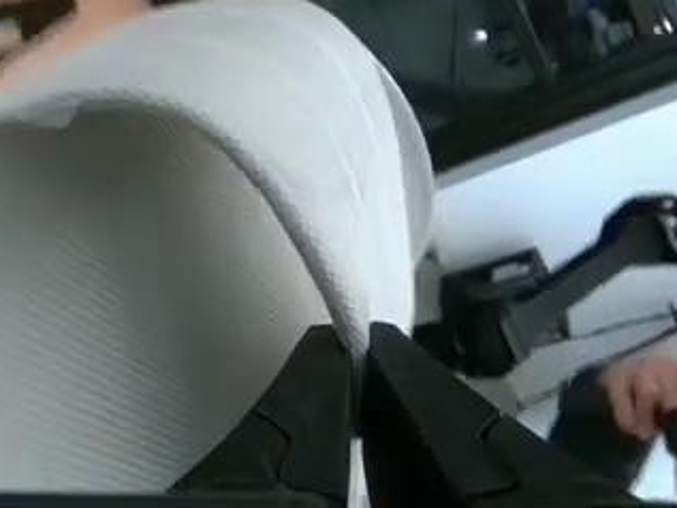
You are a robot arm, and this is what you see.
How far is it from pixel (545,474) over to pixel (310,233) (m)? Return JSON.
=> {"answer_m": 0.050}
Quick check: how far is pixel (43,342) from pixel (146,163) (m)? Return JSON.
=> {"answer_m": 0.044}
Pixel (545,474) closer than 0.086 m to the lens? Return JSON.
=> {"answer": true}
Is it pixel (628,129) or pixel (146,163) that's farther from the camera? Return JSON.
=> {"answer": "pixel (628,129)"}
Pick the farther one: pixel (105,267) or pixel (643,50). Return JSON.
=> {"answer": "pixel (643,50)"}
Find the distance between pixel (43,342) and the camera. I need it in m. Return JSON.
=> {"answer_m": 0.141}
How far into the scene is pixel (310,233), counting from the camera (m)? Return JSON.
=> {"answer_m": 0.103}
